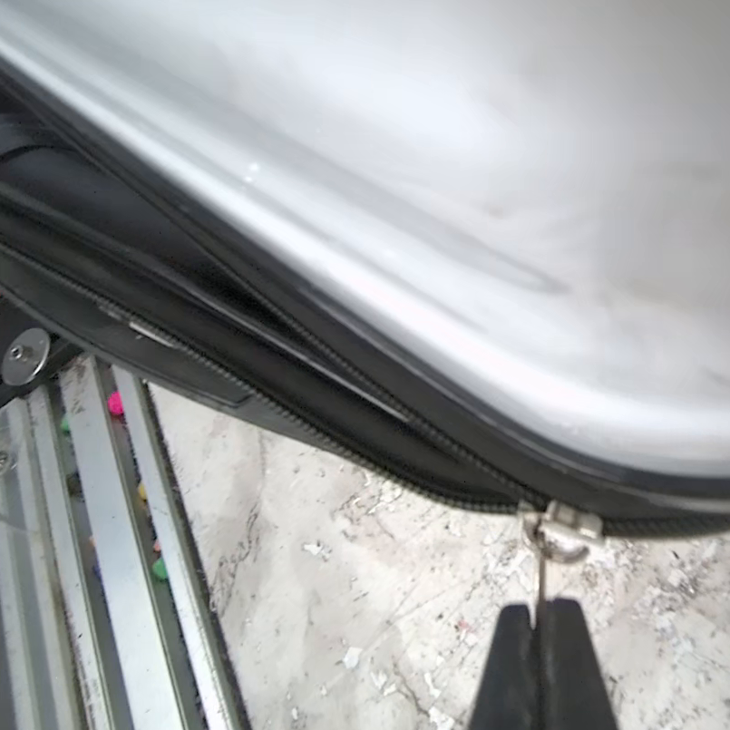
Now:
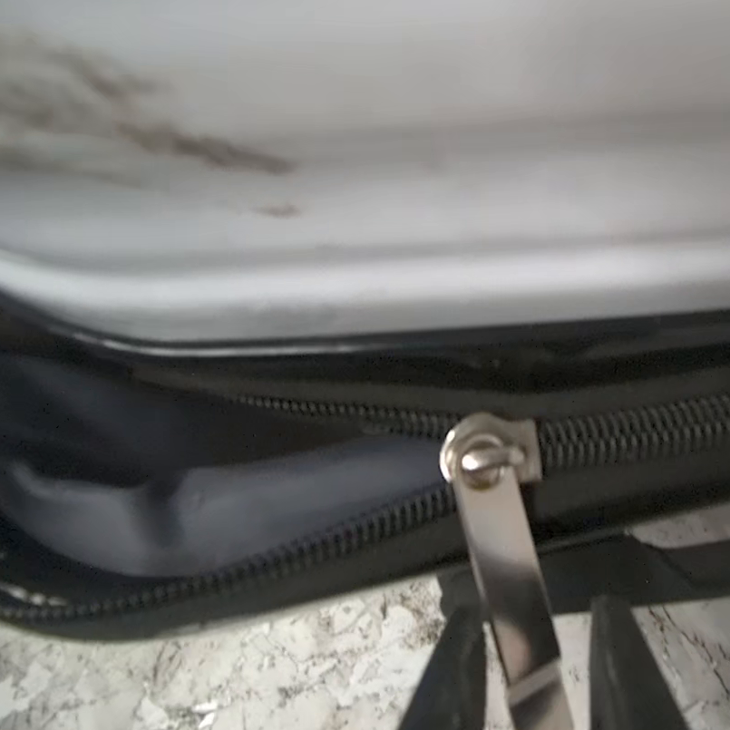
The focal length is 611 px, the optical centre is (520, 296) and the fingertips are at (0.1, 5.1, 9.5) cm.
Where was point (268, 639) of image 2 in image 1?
[695, 656]
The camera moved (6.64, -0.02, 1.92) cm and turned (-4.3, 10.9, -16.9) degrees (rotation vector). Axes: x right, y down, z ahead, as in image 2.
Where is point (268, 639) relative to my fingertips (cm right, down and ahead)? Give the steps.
Match in image 1: (695, 656)
Lens distortion: small
Corrected for the turn = (695, 656) rotated by (4.3, -10.9, 16.9) degrees = (474, 607)
Disparity in x = 474 - 268 = 206 px
Pixels from centre = 474 - 520 = -46 px
Depth = (focal length · move right - pixels from centre · move ahead) / disparity = (611 · 6.64 - (-46) · 1.92) / 206 = (4057.04 - (-88.32)) / 206 = 4145.36 / 206 = 20.1 cm
Right of the camera ≈ -8.3 cm
Down from the camera ≈ 10.6 cm
Offset = (right, down, depth) - fingertips = (-8.3, 10.6, 20.1) - (0.1, 5.1, 9.5) = (-8.4, 5.5, 10.6) cm
If I closed now, would that point be between the fingertips? no
